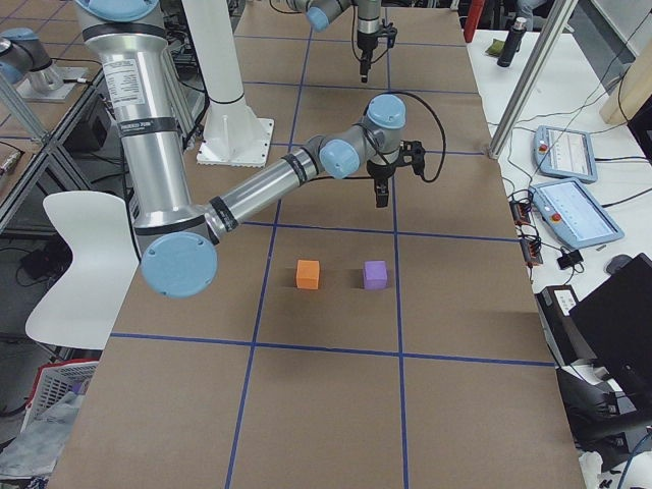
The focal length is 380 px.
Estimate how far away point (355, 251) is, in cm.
119.0
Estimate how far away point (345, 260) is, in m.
1.170
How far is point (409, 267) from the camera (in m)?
1.156
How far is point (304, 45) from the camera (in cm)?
190.3
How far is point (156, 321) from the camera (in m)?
1.055
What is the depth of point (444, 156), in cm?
144.7
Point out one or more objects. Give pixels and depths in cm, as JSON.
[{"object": "black laptop", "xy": [615, 321], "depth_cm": 87.4}, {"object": "aluminium frame post", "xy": [558, 18], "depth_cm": 101.7}, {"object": "black computer mouse", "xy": [615, 262], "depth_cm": 126.7}, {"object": "green cloth", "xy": [497, 45], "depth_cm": 203.8}, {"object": "white laundry basket", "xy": [52, 381], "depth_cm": 161.5}, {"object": "black water bottle", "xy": [509, 48], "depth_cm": 192.7}]
